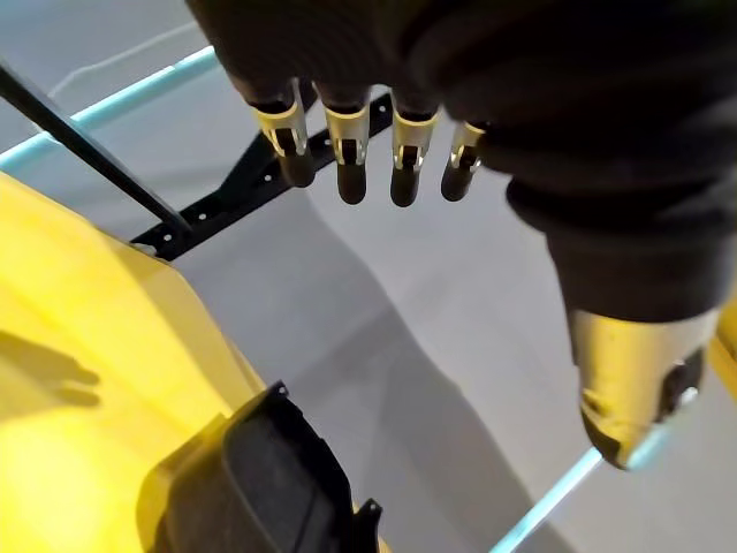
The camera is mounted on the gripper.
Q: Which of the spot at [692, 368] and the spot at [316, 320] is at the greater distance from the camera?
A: The spot at [316, 320].
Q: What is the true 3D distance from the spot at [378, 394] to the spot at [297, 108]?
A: 687 mm.
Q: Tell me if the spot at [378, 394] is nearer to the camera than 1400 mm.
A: Yes.
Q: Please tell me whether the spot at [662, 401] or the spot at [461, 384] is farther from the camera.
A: The spot at [461, 384].
